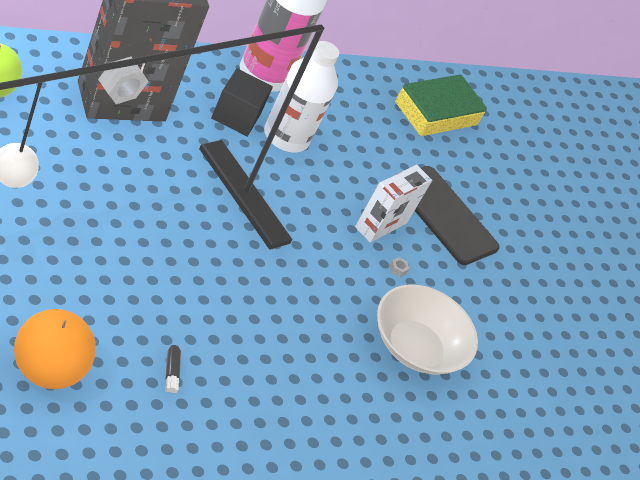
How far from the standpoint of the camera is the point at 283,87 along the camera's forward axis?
66.86 inches

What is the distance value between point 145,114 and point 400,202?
0.316 meters

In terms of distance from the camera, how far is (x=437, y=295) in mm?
1622

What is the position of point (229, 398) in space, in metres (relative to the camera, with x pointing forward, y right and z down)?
(1.467, -0.093, 0.162)

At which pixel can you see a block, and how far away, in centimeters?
(241,102), 169.8 centimeters

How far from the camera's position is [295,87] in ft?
5.033

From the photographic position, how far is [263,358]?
1.517 m

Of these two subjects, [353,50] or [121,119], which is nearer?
[121,119]

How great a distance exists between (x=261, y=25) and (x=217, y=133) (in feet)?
0.480

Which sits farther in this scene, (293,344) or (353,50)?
(353,50)

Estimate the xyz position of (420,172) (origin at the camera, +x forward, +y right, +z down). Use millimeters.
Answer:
(1673, 117, -79)

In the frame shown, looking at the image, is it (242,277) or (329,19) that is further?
(329,19)

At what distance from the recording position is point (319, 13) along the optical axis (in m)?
1.726

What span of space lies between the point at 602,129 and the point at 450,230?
37.5 centimetres

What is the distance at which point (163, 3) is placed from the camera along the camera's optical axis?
1548 millimetres

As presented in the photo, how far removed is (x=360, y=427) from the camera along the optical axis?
150.2cm

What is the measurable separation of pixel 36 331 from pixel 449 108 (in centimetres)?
70.5

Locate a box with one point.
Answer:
(393, 203)

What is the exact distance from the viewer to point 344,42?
2358mm
